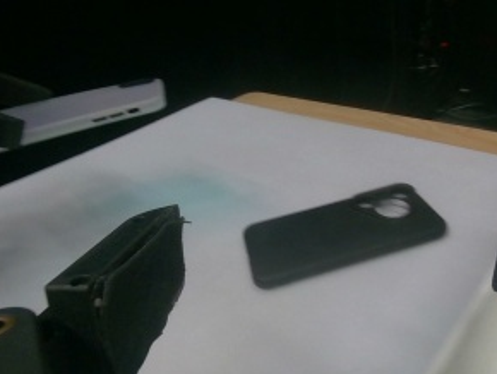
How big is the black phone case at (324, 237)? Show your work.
Physical size ≈ 16.1 cm
Edge pixels: (249, 259), (432, 207)
Apparent size = √((432 − 249)² + (259 − 207)²) = 190 px
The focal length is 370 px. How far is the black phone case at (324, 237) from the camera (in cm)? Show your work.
Distance from the camera = focal length × physical size ÷ apparent size = 370 × 16.1 ÷ 190 = 31.4 cm
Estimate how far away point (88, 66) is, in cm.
101.2
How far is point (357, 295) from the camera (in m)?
0.267
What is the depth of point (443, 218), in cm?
32.2
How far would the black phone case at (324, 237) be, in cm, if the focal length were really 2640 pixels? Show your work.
Distance from the camera = focal length × physical size ÷ apparent size = 2640 × 16.1 ÷ 190 = 223.7 cm
